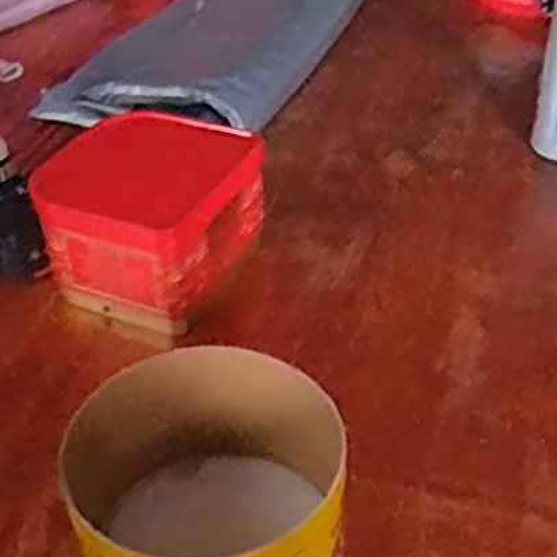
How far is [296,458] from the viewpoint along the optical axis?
0.498 meters

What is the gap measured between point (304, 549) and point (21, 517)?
0.200 meters

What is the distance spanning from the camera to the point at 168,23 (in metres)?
1.084

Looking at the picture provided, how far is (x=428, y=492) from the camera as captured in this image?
1.699 ft

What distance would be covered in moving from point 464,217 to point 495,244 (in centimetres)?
4.6

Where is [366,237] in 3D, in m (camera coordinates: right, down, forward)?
(0.073, -0.034, 0.728)

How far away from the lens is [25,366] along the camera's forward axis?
0.619m

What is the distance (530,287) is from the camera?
2.177 ft

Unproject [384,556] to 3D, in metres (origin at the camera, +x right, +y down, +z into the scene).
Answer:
(0.058, 0.153, 0.485)

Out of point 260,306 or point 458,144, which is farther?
point 458,144

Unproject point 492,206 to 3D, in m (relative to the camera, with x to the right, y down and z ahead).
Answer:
(0.184, -0.062, 0.761)

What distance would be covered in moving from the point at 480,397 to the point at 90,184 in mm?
306

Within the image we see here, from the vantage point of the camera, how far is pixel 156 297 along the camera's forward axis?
23.94 inches

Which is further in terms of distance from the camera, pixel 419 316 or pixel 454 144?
pixel 454 144

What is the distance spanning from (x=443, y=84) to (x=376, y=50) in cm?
12.0

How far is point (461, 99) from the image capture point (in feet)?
3.067

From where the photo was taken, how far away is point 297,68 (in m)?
0.924

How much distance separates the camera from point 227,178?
0.626 meters

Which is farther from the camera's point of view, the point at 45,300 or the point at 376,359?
the point at 45,300

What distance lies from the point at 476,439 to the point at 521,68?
0.554 metres

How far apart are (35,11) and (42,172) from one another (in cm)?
59.0

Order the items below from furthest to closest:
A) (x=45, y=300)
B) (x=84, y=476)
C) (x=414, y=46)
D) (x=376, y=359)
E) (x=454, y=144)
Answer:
(x=414, y=46) → (x=454, y=144) → (x=45, y=300) → (x=376, y=359) → (x=84, y=476)

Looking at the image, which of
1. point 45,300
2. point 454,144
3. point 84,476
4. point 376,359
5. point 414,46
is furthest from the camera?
point 414,46
